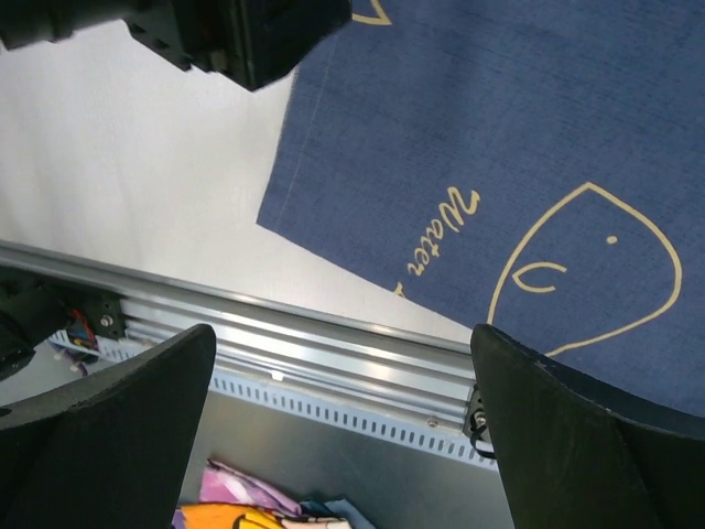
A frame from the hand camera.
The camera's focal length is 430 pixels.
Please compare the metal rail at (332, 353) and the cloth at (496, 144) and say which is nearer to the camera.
The cloth.
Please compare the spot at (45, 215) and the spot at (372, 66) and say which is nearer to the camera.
The spot at (372, 66).
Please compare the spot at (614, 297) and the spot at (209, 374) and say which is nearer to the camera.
The spot at (209, 374).
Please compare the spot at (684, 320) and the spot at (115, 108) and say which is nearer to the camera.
The spot at (684, 320).
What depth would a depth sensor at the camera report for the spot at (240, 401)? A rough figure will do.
Roughly 53 centimetres.
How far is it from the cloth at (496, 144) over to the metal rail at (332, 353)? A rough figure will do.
Roughly 26 centimetres.
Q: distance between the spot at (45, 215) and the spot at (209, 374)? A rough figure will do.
Roughly 44 centimetres.
